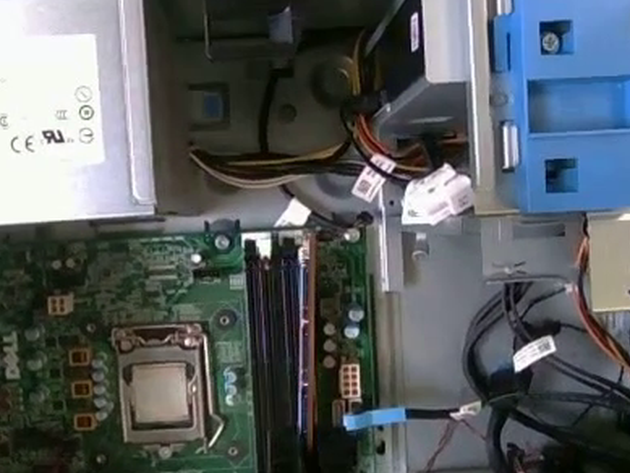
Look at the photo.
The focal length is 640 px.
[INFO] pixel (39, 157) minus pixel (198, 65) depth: -15.3 centimetres.
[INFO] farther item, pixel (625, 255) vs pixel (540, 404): Pixel (540, 404).
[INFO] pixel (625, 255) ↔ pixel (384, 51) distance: 12.8 centimetres.
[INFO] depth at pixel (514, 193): 21.9 centimetres.
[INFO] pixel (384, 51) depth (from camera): 28.1 centimetres.
